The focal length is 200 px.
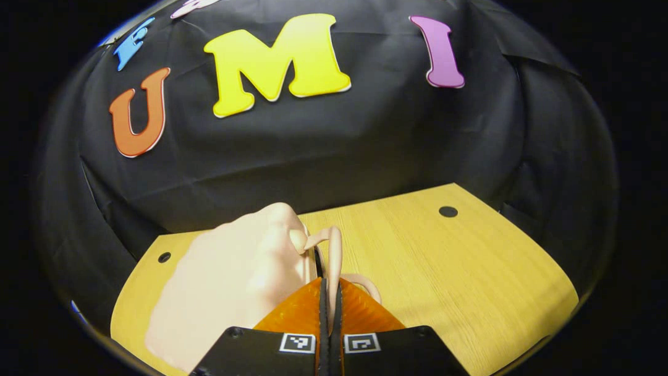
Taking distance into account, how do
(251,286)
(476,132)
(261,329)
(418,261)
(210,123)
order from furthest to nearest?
(476,132), (210,123), (418,261), (251,286), (261,329)

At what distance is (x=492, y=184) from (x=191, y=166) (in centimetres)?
100.3

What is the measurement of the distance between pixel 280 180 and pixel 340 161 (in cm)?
16.7

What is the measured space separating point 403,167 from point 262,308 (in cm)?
53.2

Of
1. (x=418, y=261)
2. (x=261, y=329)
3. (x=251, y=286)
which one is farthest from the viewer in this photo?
(x=418, y=261)

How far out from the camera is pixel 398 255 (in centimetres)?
37.9

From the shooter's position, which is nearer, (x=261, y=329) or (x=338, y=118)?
(x=261, y=329)

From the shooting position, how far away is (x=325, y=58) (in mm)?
384

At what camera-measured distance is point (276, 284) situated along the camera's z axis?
118 millimetres

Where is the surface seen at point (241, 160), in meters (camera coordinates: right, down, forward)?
(-0.239, -0.084, 0.468)

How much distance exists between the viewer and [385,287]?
310 mm

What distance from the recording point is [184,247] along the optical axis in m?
0.463

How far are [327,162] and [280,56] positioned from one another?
13.32 inches

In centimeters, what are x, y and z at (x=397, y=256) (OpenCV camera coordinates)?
(13.3, 16.2, 37.6)

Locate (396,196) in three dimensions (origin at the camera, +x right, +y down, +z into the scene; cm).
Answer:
(19.4, 3.0, 59.4)

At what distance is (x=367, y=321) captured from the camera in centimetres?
7.7

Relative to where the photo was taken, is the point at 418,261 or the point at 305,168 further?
the point at 305,168

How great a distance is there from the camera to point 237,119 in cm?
42.2

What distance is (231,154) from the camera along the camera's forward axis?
0.458m

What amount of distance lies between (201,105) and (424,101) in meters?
0.593

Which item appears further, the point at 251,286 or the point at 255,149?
the point at 255,149

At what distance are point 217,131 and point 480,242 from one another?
71.5 centimetres

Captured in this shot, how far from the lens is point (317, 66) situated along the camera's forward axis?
1.284 feet
